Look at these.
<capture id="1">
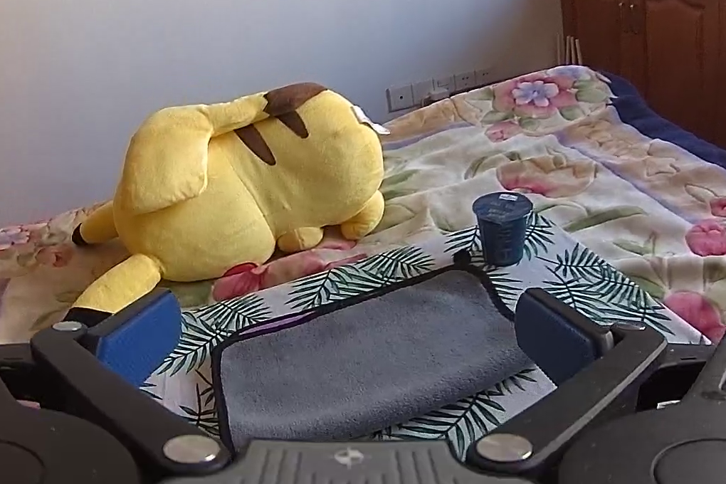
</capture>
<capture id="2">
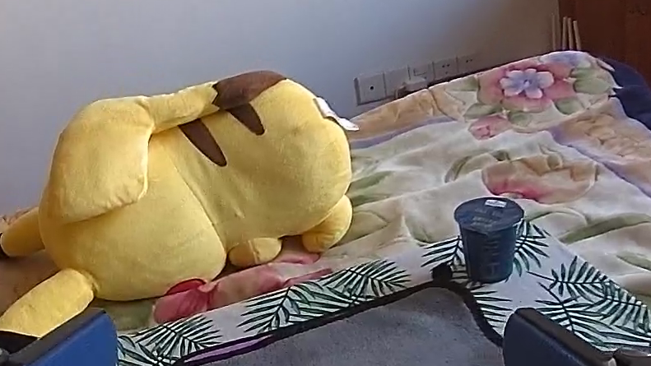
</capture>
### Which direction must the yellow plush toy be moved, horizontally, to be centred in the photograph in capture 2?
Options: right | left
right

